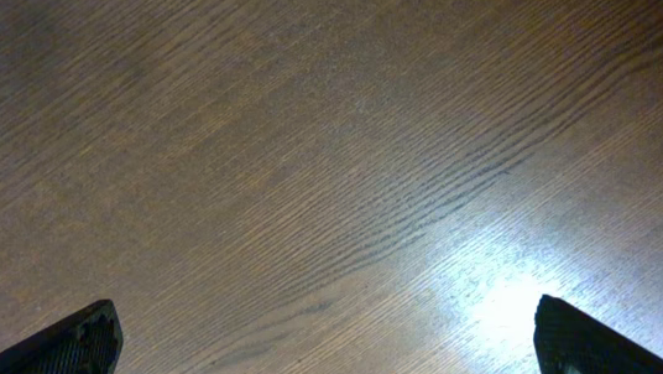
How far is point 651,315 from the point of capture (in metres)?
0.303

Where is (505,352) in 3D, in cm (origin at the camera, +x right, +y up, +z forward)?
(12.2, -11.6, 29.1)

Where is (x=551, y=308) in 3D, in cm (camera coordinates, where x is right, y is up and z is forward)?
(4.8, -2.7, 9.1)

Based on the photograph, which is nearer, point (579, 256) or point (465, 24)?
point (465, 24)

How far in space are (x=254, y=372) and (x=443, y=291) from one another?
137mm

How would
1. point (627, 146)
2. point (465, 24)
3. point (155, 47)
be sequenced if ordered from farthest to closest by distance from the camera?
1. point (627, 146)
2. point (465, 24)
3. point (155, 47)

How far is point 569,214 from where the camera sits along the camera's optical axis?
0.281 metres

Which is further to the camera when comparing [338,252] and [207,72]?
[338,252]

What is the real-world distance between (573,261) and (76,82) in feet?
1.123

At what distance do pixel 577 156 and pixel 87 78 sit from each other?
1.032 feet

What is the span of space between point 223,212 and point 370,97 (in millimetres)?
116

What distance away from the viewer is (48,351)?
0.069 metres

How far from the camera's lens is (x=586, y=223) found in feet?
0.932

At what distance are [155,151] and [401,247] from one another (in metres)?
0.166

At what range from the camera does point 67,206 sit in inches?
9.19

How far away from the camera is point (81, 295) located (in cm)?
24.3

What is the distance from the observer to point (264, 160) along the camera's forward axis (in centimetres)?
24.6

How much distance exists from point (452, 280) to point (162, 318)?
0.628ft

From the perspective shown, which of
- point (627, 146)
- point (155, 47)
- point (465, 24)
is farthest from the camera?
point (627, 146)

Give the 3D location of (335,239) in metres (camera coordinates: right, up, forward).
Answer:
(0.002, -0.034, 0.261)

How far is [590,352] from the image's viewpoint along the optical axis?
78 millimetres

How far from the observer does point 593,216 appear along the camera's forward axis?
11.18 inches

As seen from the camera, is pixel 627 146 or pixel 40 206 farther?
pixel 627 146
